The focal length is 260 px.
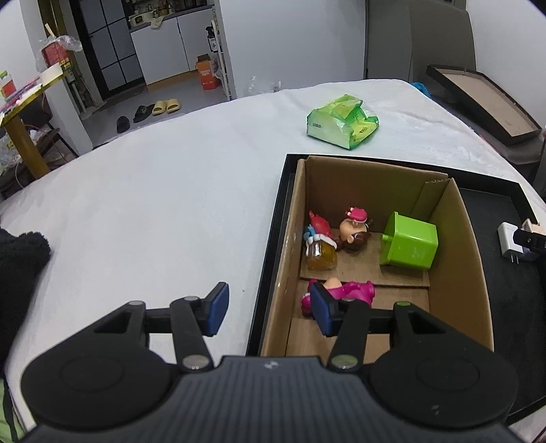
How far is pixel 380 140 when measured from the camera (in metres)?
0.415

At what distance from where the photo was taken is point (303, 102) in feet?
1.733

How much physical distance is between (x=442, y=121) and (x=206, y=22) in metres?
2.354

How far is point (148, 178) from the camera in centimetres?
41.1

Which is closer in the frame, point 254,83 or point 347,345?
point 347,345

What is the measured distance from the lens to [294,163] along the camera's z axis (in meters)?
0.345

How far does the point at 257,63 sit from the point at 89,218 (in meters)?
1.323

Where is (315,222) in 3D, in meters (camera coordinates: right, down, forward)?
(0.046, -0.004, 0.251)

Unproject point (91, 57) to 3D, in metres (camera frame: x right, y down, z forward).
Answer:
(-2.055, -1.964, 1.867)

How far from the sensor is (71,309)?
258 mm

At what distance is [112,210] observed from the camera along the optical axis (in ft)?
1.218

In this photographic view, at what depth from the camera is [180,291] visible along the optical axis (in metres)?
0.265

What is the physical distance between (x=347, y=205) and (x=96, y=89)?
3.285m

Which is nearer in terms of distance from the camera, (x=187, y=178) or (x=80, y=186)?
(x=187, y=178)

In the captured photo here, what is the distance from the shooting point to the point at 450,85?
19.71 inches

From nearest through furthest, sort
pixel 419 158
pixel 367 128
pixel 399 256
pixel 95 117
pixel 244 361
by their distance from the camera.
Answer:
pixel 244 361 < pixel 399 256 < pixel 419 158 < pixel 367 128 < pixel 95 117

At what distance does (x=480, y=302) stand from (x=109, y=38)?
337.5cm

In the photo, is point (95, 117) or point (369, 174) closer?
point (369, 174)

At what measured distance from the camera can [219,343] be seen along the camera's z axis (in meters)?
0.224

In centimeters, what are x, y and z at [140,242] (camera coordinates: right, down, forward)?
(-17.8, 2.2, 31.8)

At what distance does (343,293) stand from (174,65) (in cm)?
266.7

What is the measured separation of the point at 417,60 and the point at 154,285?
93.3 centimetres

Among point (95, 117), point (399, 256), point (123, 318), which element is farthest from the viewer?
point (95, 117)
